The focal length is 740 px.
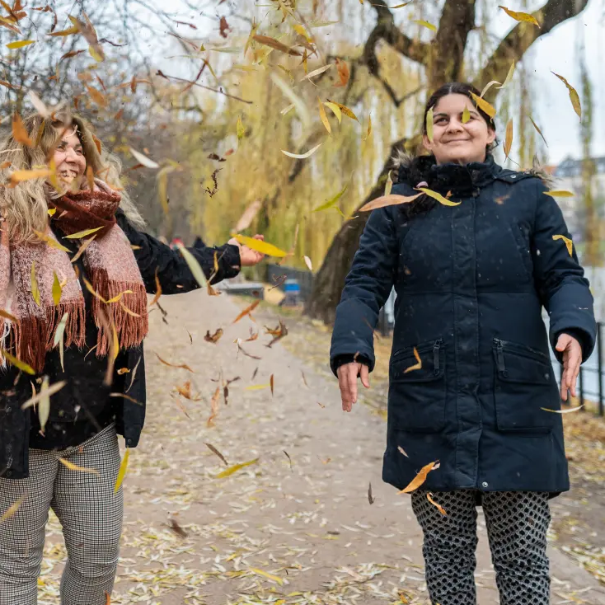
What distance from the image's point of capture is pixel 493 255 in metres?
2.22

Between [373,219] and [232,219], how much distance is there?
1108 centimetres

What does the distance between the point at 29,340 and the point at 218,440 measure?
14.3 ft

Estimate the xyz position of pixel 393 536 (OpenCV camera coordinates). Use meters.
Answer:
(0.48, 1.22, 3.87)

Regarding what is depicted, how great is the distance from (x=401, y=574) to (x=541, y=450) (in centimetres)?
147

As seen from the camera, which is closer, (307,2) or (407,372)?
(407,372)

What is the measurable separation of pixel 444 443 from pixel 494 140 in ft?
3.30

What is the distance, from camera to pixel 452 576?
2.24 metres

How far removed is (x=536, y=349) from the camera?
2.22 meters

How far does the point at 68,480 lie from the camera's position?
220 cm

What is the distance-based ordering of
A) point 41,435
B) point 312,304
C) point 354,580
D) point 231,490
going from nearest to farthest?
point 41,435 → point 354,580 → point 231,490 → point 312,304

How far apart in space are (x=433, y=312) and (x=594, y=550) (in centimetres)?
231

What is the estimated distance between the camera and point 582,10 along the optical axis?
527 cm

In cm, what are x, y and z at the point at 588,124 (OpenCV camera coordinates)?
(247, -153, 639)

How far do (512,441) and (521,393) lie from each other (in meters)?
0.14

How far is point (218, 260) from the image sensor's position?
7.99 feet

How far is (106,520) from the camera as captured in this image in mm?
2230

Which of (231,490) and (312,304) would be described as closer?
(231,490)

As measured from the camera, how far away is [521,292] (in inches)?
87.8

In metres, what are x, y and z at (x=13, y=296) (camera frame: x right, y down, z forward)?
(-0.80, -0.02, 2.06)

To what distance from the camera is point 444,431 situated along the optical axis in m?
2.20

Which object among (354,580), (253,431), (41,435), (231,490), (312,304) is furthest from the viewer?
(312,304)

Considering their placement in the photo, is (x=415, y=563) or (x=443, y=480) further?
(x=415, y=563)
